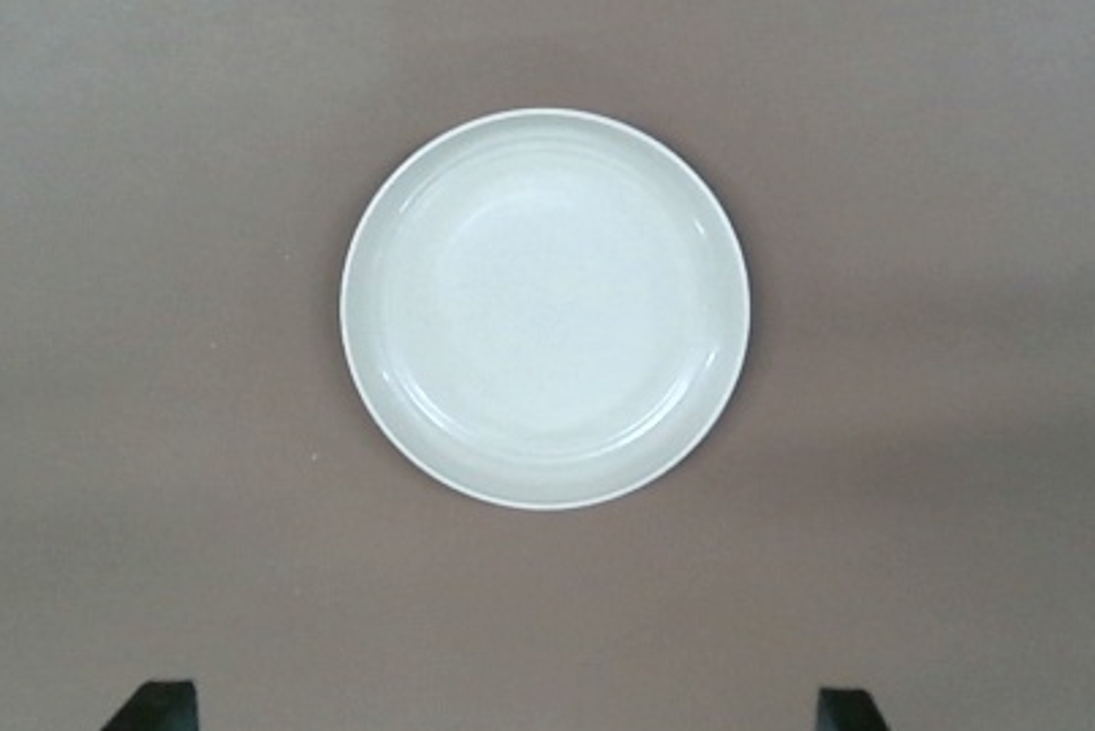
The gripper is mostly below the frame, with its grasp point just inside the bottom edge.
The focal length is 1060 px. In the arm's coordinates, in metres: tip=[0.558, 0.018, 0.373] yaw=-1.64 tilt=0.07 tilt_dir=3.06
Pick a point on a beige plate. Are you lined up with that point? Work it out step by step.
Beige plate: at (547, 302)
Going straight down, the gripper lands at: (556, 312)
Error right in the image ≈ -0.004 m
Error up in the image ≈ 0.005 m
Image right, in the arm's axes = (cos(yaw), sin(yaw)) = (cos(-1.64), sin(-1.64)) = (-0.069, -0.998)
Image up, in the arm's axes = (-sin(yaw), cos(yaw)) = (0.998, -0.069)
Move = error right × image right + error up × image up = -0.004 × (-0.069, -0.998) + 0.005 × (0.998, -0.069) = (0.005, 0.004) m
Goal = tip + move = (0.558, 0.018) + (0.005, 0.004) = (0.563, 0.022) m
Distance to move = √(0.005² + 0.004²) = 0.006 m
Lined up (within 0.02 m)? 0.006 < 0.02, so yes
